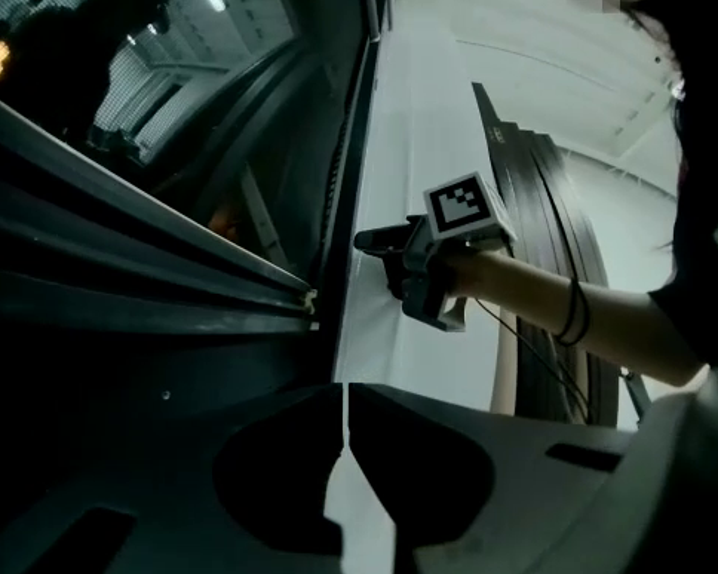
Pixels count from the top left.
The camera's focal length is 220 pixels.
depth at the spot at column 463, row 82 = 16.5 inches
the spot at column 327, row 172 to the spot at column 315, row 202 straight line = 2.5 inches
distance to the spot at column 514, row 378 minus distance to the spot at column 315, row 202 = 3.4 inches
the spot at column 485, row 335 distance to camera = 12.9 inches
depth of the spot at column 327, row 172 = 12.2 inches
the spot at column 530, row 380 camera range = 14.6 inches
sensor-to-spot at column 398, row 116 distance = 16.2 inches
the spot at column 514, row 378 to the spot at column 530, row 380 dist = 1.6 inches
